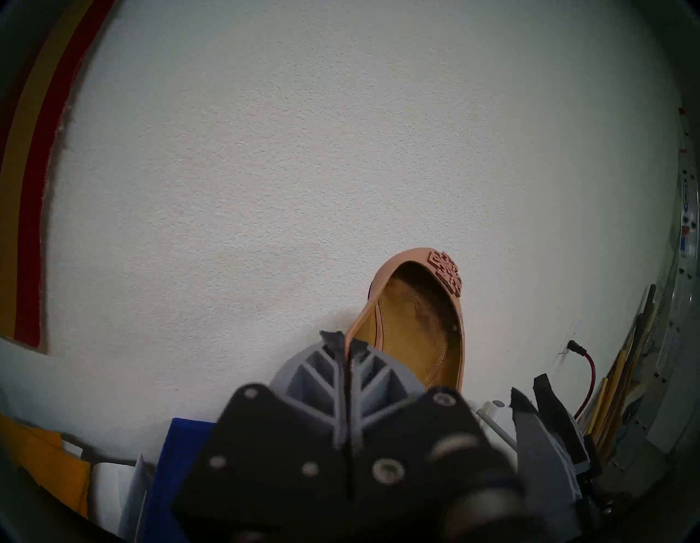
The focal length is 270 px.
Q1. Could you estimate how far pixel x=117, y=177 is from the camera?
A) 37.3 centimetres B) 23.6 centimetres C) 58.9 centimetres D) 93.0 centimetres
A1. B

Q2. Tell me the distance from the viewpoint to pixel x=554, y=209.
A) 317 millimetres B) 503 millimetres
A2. B

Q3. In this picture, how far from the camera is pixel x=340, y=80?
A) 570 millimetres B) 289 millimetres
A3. B

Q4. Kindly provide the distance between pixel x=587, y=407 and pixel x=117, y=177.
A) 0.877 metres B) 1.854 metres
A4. B

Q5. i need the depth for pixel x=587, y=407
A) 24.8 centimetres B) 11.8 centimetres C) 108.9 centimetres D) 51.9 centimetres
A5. C

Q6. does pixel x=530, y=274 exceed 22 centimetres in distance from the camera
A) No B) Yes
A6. B

